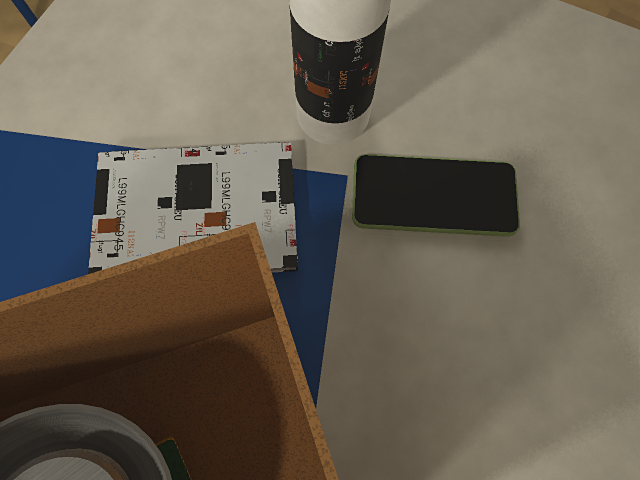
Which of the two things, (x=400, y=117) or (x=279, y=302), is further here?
(x=400, y=117)

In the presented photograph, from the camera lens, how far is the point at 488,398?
1.417 feet

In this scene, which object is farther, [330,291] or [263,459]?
[330,291]

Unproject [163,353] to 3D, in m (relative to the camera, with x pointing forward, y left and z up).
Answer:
(0.437, 0.136, -0.099)

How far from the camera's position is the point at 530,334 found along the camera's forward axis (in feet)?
1.48

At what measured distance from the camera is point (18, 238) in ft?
1.56

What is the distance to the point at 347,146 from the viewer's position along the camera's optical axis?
51.0cm

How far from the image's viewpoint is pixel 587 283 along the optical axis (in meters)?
0.47

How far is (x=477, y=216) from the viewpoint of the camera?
1.566ft

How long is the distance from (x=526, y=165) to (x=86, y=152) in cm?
44.1

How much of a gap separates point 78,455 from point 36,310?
12.9 centimetres

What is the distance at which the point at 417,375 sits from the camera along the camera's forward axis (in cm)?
43.8

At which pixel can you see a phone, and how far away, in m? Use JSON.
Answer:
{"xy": [435, 195], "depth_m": 0.484}

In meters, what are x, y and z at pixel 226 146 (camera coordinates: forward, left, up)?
(0.491, 0.091, 0.091)

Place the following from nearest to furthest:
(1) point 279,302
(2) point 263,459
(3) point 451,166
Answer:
1. (1) point 279,302
2. (2) point 263,459
3. (3) point 451,166

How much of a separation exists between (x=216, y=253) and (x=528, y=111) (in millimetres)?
406

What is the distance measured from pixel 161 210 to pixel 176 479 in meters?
0.23

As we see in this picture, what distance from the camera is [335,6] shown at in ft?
1.10
